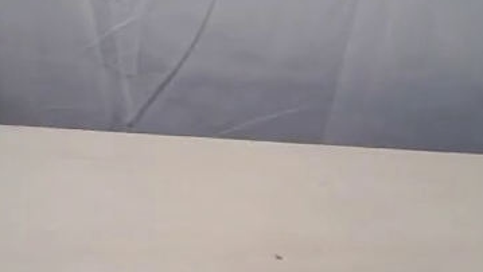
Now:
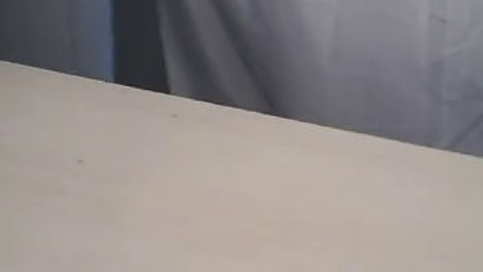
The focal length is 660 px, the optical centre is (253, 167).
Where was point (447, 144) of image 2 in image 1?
[132, 118]
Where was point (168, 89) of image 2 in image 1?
out of view
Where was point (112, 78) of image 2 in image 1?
out of view
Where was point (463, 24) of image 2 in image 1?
out of view
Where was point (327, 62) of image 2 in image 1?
out of view
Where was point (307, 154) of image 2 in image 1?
out of view
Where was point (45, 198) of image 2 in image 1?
out of view
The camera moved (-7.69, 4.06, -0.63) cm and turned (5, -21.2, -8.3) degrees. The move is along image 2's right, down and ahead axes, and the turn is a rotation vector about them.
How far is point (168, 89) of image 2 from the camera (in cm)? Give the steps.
In image 1: out of view, so can't triangulate
Depth ~ 101.4 cm
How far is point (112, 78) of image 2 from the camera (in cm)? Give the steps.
In image 1: out of view, so can't triangulate
Depth ~ 108.5 cm
